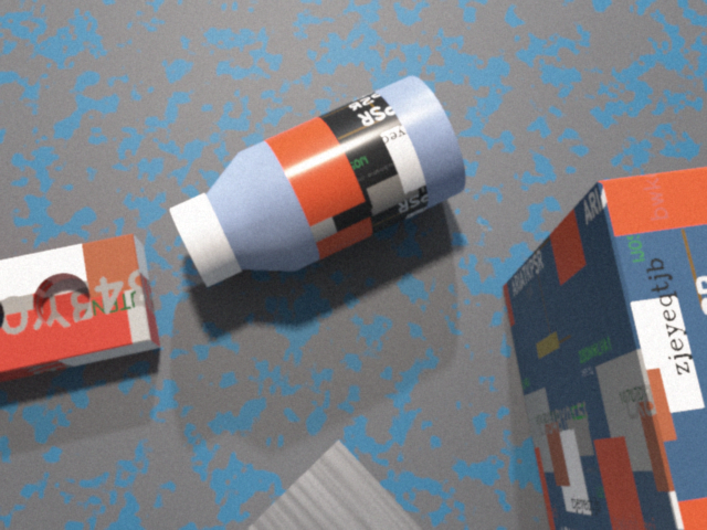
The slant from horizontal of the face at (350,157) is 6 deg.
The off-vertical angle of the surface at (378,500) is 90 deg.
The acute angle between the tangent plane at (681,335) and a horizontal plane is 0 deg.
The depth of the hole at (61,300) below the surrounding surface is 0.8 centimetres.
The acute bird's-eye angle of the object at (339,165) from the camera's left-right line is 27 deg.
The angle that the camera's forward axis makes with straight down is 15 deg.
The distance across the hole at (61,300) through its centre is 2.0 centimetres.
